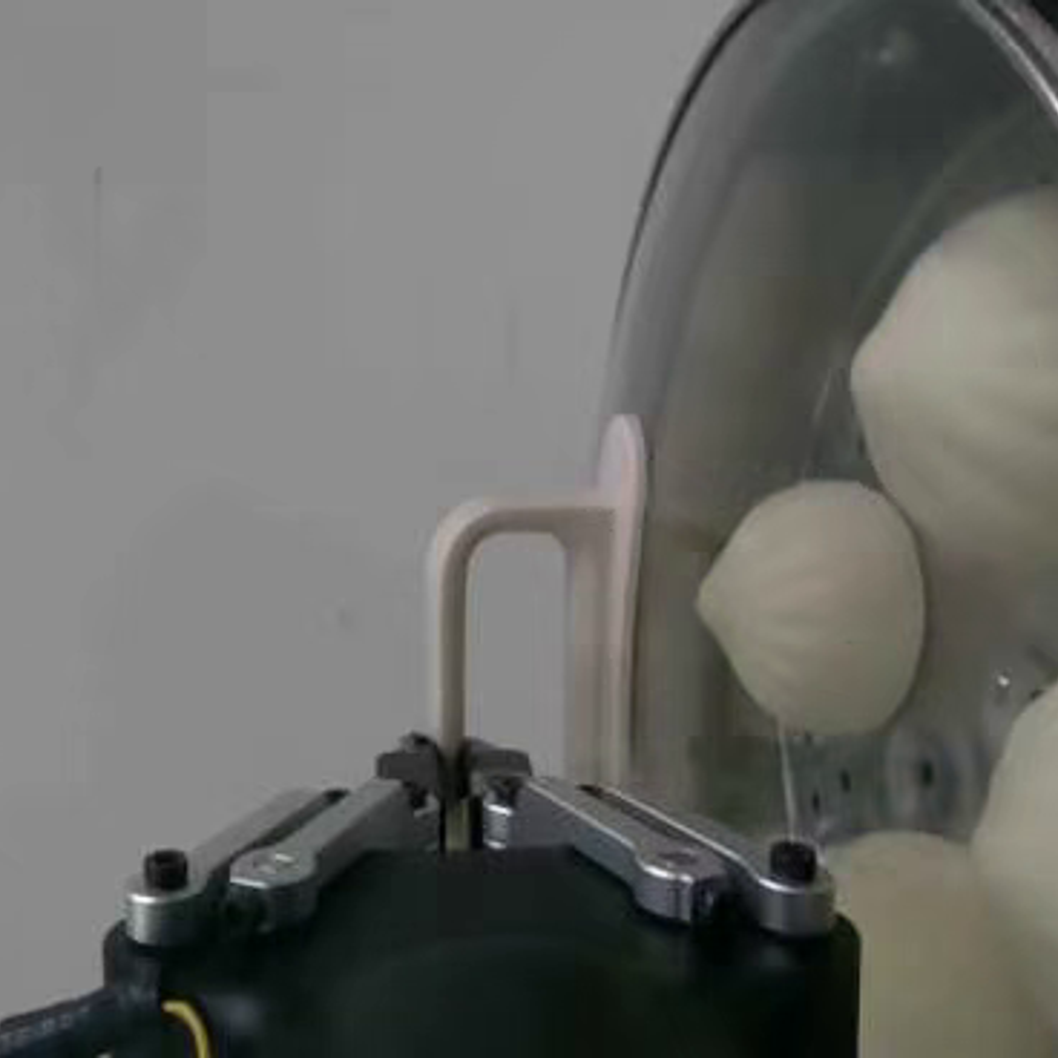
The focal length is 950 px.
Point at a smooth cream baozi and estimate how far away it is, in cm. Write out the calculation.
Location: (809, 593)
Opposite edges: (762, 501), (890, 715)
Span in the image = √((890 − 762)² + (715 − 501)²) = 249 px
Physical span ≈ 7.2 cm
Depth = focal length × physical span / span in the image = 950 × 7.2 / 249 = 27.5 cm
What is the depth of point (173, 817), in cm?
54.6
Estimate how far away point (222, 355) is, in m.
0.499
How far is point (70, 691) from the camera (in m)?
0.531
